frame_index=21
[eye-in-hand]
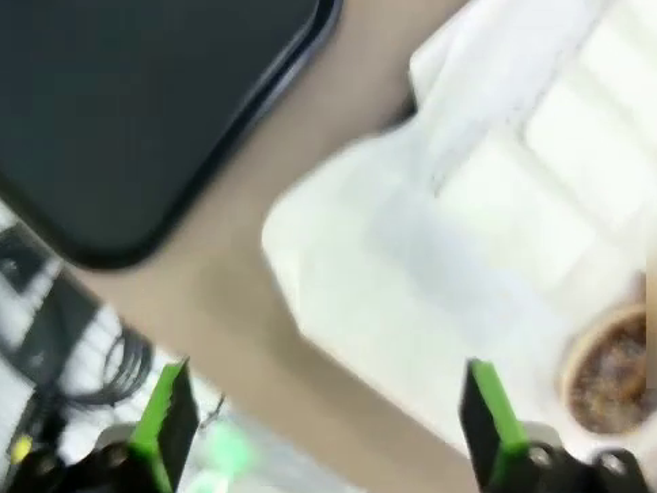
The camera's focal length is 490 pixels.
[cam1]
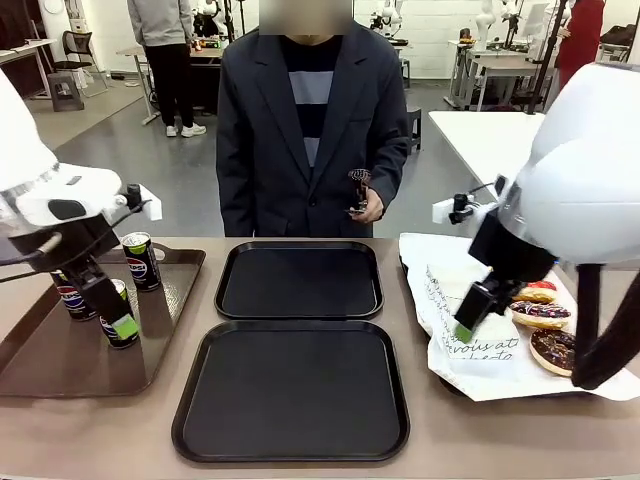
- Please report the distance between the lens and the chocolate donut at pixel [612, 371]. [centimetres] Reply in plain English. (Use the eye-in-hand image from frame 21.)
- The depth at the chocolate donut at pixel [612, 371] is 24.8 cm.
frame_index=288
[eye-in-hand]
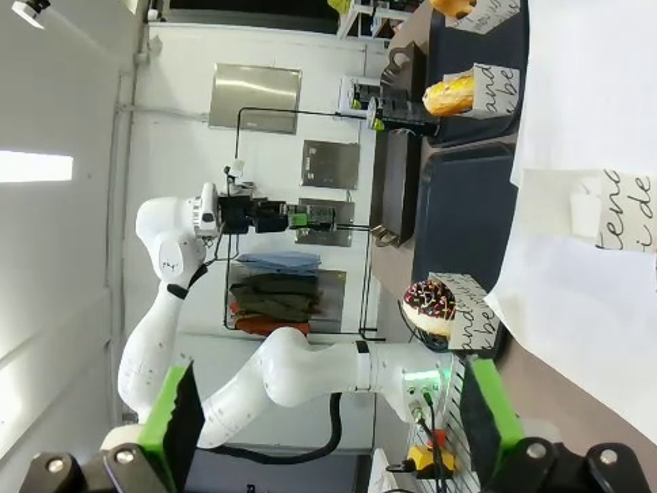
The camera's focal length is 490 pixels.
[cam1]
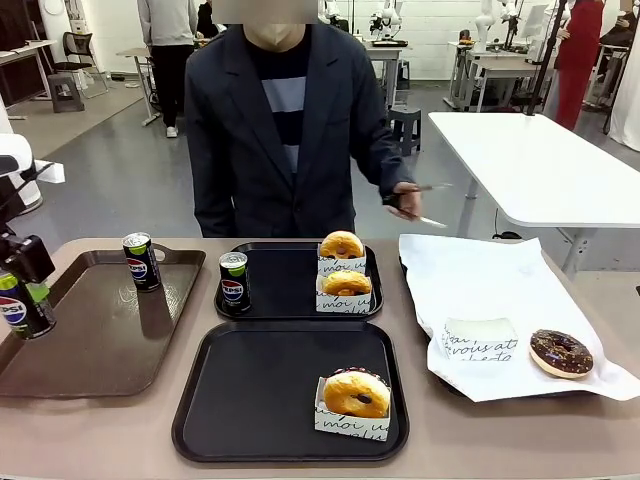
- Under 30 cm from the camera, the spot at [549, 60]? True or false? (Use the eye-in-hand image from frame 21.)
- True
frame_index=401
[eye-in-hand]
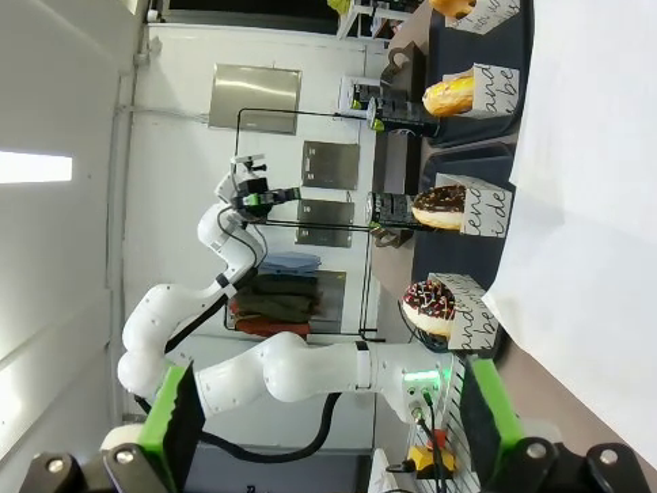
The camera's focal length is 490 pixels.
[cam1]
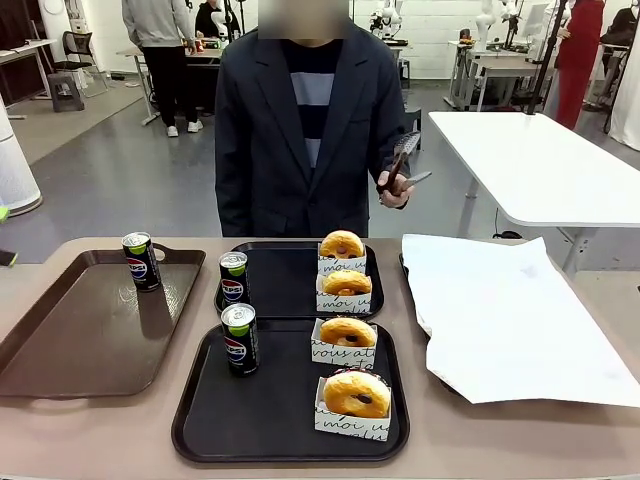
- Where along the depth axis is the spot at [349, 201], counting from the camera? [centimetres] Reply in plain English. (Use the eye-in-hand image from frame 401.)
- The spot at [349, 201] appears at a camera distance of 364.9 cm.
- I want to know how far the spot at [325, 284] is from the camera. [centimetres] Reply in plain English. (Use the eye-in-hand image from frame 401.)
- Looking through the camera, the spot at [325, 284] is about 368.5 cm away.
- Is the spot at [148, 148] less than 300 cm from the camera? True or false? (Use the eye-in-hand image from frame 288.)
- False
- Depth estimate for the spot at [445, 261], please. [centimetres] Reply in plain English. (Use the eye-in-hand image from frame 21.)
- The range from the camera to the spot at [445, 261] is 24.6 cm.
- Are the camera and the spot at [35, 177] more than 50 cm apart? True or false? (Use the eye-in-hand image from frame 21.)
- False
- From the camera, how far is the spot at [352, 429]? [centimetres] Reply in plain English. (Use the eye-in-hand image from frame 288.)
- Relative to the camera, the spot at [352, 429] sits at a depth of 374.9 cm.
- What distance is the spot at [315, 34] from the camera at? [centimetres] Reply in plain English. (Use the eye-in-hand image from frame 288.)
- The camera sees the spot at [315, 34] at a depth of 346.8 cm.
